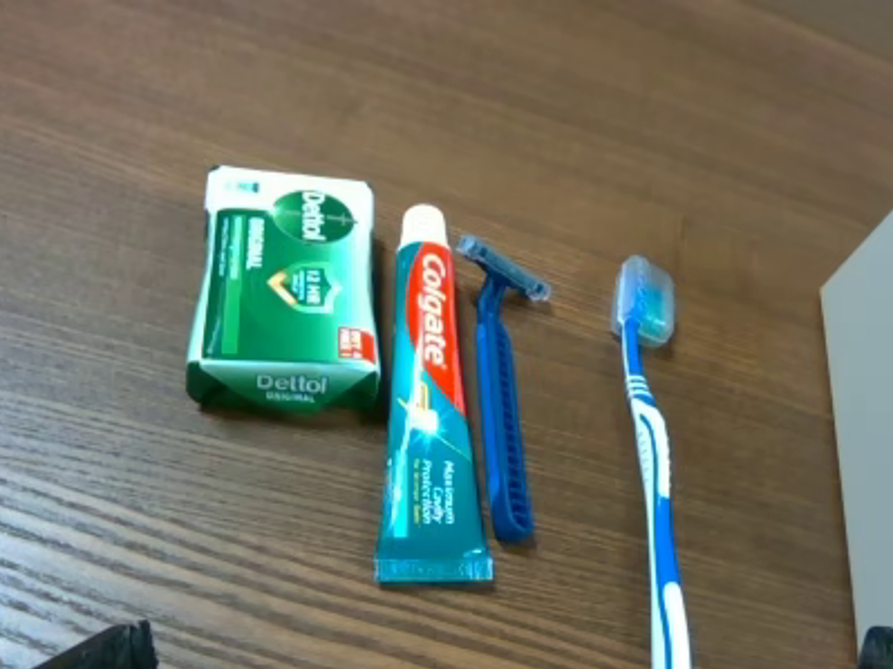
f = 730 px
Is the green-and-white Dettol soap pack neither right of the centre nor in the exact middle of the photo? Yes
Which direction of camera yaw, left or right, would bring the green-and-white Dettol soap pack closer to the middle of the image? Left
